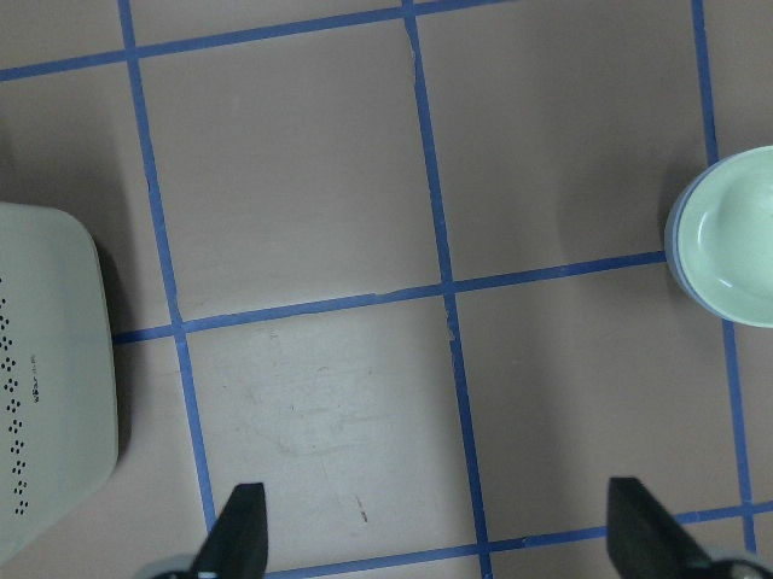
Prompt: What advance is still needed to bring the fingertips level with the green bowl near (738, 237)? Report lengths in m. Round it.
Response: 0.32 metres ahead.

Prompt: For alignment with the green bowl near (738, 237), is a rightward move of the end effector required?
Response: Yes

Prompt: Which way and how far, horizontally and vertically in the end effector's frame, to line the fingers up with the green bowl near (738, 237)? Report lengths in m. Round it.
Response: Move 0.28 metres to the right and 0.07 metres up.

